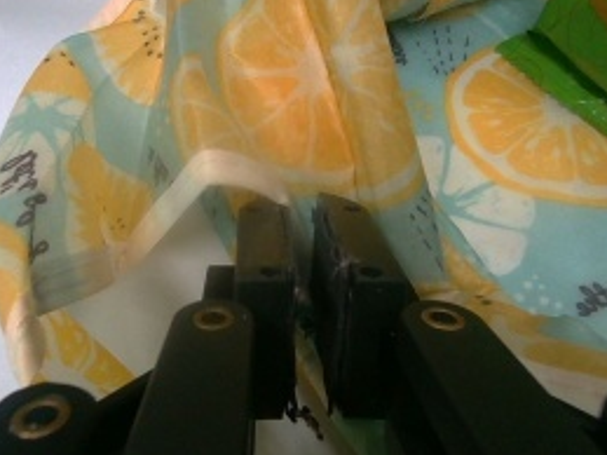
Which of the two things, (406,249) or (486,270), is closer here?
(406,249)

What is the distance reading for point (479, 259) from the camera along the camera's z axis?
11.5 centimetres

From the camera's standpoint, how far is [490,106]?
0.133m

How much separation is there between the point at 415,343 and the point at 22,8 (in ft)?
0.527

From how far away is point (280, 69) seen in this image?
0.321 ft

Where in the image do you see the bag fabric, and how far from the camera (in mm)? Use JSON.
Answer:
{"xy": [303, 78], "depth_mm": 96}

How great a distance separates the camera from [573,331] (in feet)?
0.330

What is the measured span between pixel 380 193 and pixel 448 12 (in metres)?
0.080

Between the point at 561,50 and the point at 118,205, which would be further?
the point at 561,50

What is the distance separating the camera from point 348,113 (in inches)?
3.60

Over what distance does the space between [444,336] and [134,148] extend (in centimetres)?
8.2

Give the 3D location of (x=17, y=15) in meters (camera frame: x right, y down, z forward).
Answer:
(-0.091, -0.068, 0.151)

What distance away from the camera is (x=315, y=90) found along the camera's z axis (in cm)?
9.6

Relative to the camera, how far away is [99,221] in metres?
0.095

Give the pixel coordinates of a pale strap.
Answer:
(174, 205)

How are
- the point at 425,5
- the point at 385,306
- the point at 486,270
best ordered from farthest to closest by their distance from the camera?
the point at 425,5 > the point at 486,270 > the point at 385,306

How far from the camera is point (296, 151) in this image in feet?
0.314

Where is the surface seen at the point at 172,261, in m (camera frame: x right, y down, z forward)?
(-0.026, 0.007, 0.100)
